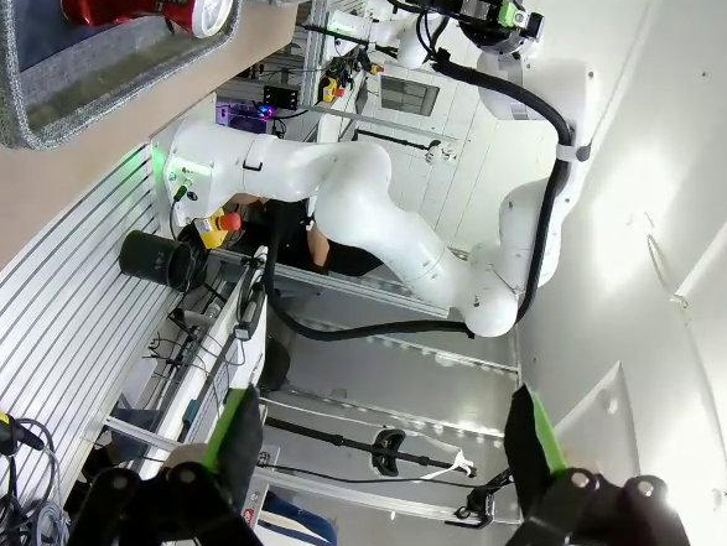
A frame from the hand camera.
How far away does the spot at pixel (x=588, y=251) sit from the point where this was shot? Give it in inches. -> 119.0
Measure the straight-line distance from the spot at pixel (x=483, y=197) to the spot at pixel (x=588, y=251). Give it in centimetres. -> 104.1
